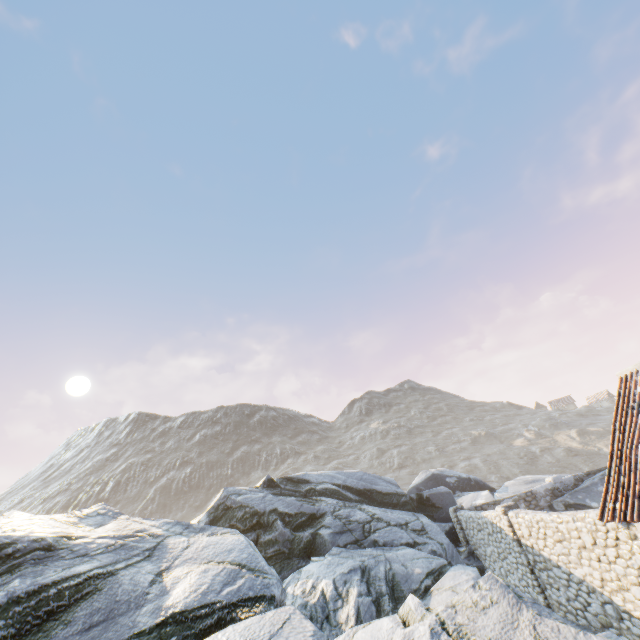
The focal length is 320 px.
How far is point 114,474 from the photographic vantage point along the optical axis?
261ft

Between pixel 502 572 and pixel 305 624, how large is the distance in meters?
13.1

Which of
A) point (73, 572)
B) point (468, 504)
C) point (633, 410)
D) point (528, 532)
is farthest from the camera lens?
point (468, 504)

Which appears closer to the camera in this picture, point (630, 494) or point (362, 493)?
point (630, 494)

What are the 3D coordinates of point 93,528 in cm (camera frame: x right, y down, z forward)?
(-763, 702, 1078)

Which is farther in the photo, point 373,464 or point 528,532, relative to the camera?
point 373,464

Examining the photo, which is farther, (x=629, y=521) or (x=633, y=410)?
(x=633, y=410)

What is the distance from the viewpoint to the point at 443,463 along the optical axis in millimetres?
60281

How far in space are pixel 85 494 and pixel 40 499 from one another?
12569 mm

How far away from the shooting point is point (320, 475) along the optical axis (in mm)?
20656

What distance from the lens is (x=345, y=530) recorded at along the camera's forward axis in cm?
1471

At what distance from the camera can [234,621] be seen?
6.57 meters

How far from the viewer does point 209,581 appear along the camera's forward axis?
309 inches

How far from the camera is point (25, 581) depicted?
22.4 feet

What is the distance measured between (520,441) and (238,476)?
63394 millimetres

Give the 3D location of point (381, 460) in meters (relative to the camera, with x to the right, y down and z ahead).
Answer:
(13.30, 30.38, 69.19)

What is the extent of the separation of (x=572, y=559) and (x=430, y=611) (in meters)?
8.90

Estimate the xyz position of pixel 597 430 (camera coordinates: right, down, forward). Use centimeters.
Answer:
(5265, 2097, 6072)

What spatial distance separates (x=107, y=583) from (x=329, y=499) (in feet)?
39.8

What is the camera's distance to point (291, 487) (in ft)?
63.0

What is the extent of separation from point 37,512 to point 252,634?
9789cm

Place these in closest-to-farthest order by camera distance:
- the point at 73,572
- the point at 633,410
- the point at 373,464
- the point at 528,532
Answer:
1. the point at 73,572
2. the point at 633,410
3. the point at 528,532
4. the point at 373,464

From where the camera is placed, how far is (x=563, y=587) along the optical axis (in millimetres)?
10164
